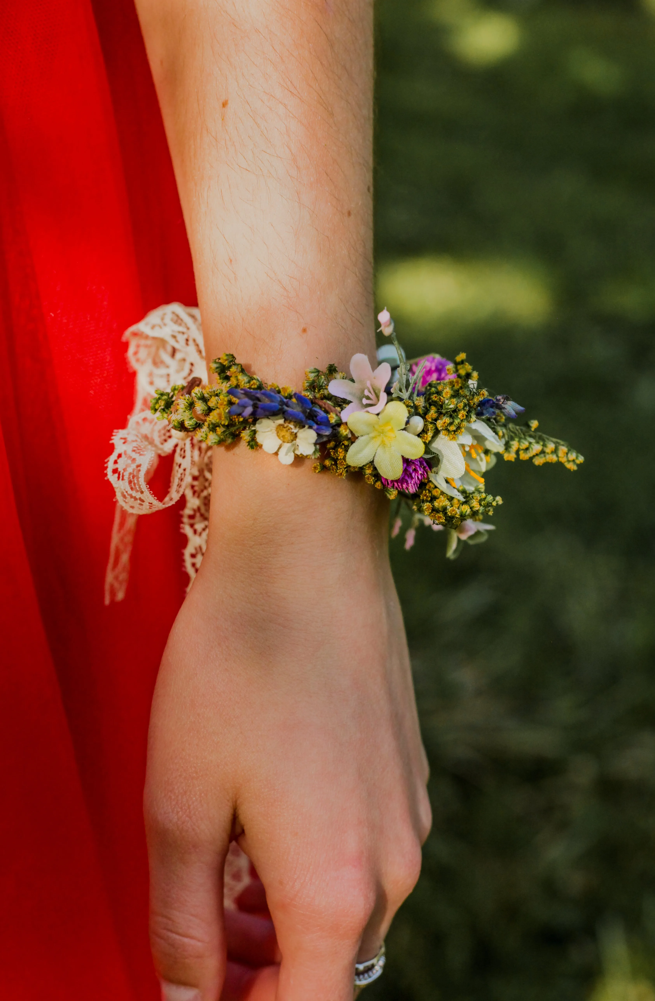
what is distance of the lace ribbon to the camera
[mm] A rough figure will do. Format: JSON Answer: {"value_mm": 393}
Determine whether pixel (x=279, y=730) or pixel (x=132, y=745) is closer to the camera. Format: JSON Answer: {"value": "pixel (x=279, y=730)"}
Calculate the distance from the blue lavender sprig at (x=281, y=408) to the lace ribbon at (x=153, y=440). [mm] A rough figure will do. Format: JSON Answer: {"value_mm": 56}
what is distance of the blue lavender sprig at (x=281, y=408) to the camera
[mm] A rough figure will do. Format: JSON Answer: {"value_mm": 355}
